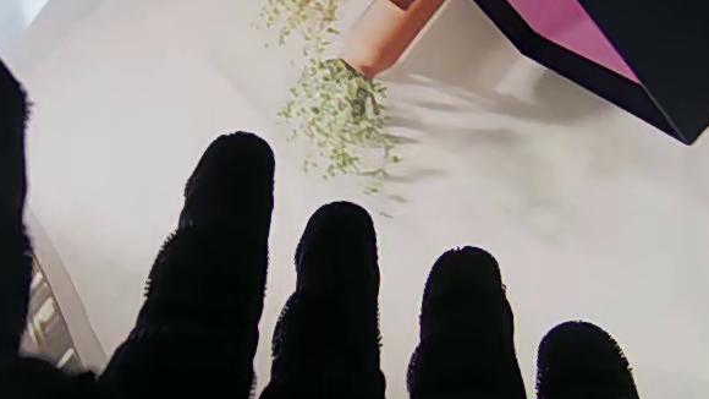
Guess how far the spot at pixel <614, 119> is from the lens. Tell me briefly.
62.0 centimeters, roughly.
If I'm looking through this camera, how far away is the spot at pixel <53, 132>? Tell me briefly.
106.6 centimeters from the camera.
The spot at pixel <630, 92> closer than 60 centimeters to the lens?
yep
What's the range from the camera to the spot at pixel <391, 321>? Tell me briefly.
Around 68.6 centimeters.
